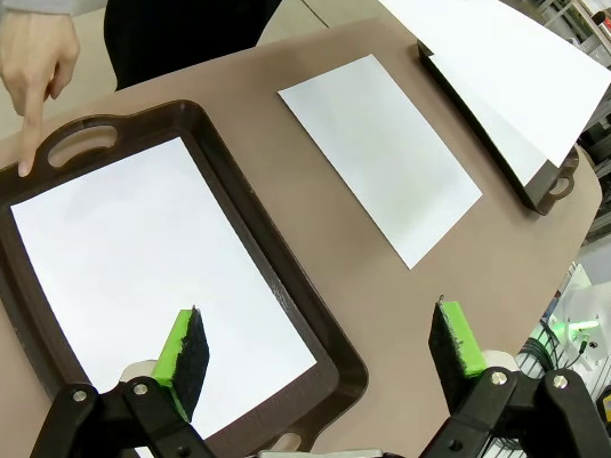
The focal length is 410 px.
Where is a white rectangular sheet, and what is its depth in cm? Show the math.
Location: (391, 158)
Edges: (327, 73), (445, 231)
Size in the image = sqrt((445 - 327)**2 + (231 - 73)**2) = 197 px
Actual size ~ 29.1 cm
Depth = focal length * actual size / size in the image = 410 * 29.1 / 197 = 60.6 cm
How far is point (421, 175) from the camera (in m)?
0.592
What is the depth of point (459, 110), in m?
0.693
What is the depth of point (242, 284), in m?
0.421
